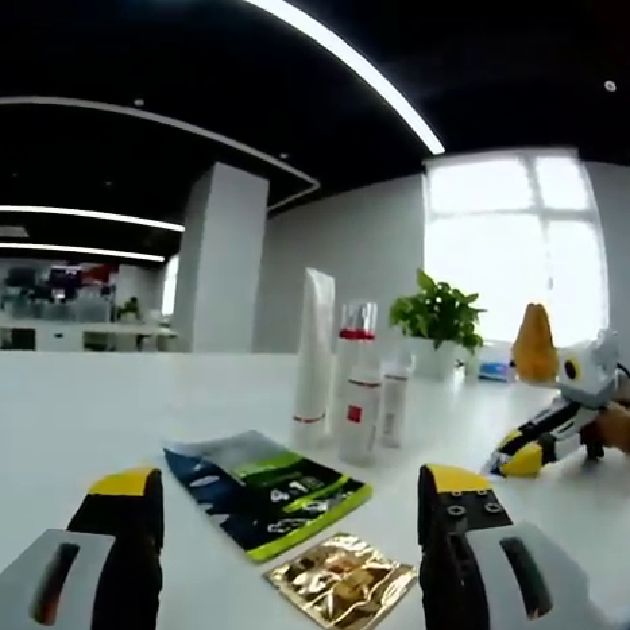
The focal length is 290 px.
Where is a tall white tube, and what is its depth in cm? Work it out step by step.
Location: (313, 354)
Endpoints: (298, 357), (332, 359)
Span in pixels = sqrt((332 - 298)^2 + (359 - 357)^2) = 34 px
Physical span ≈ 3.6 cm
Depth = focal length * physical span / span in pixels = 290 * 3.6 / 34 = 30.7 cm
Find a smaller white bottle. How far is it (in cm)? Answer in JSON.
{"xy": [393, 395], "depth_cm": 30.2}
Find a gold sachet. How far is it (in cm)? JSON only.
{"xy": [341, 583], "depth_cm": 10.6}
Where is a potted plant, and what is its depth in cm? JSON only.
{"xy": [433, 321], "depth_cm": 87.6}
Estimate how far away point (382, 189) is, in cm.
256.8
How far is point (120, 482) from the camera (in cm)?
8.2
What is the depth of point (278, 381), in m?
0.65
